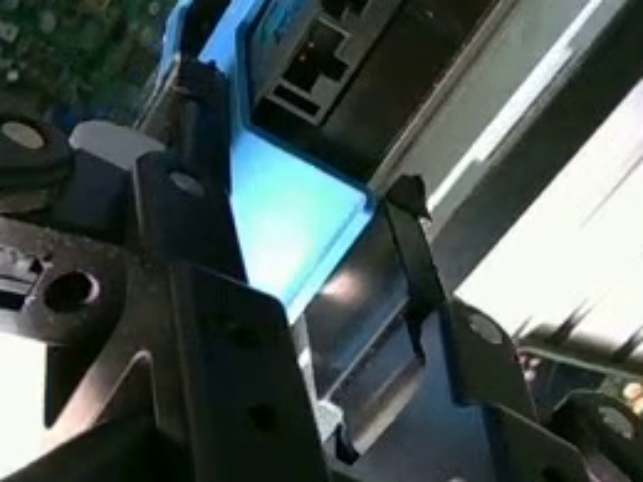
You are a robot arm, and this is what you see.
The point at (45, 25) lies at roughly 43.9 centimeters from the camera.
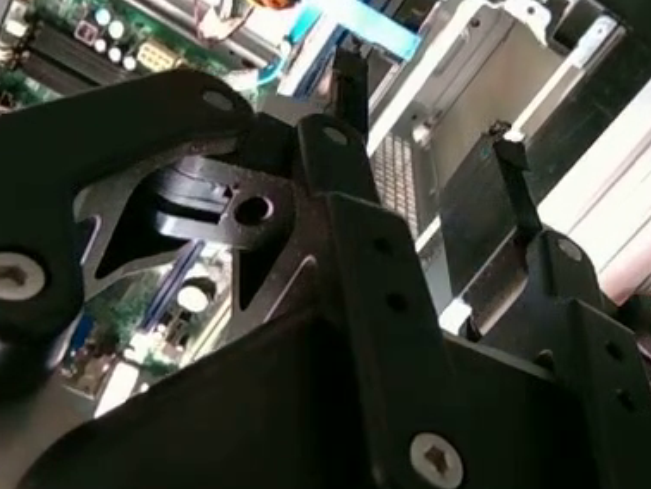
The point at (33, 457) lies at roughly 6.6 centimeters from the camera.
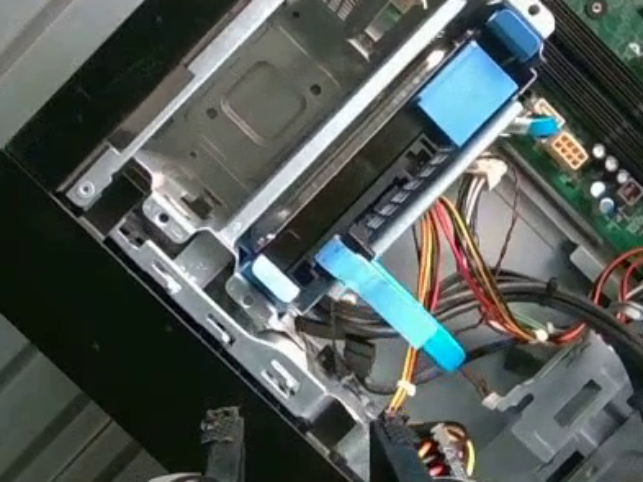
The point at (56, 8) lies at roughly 33.5 centimeters from the camera.
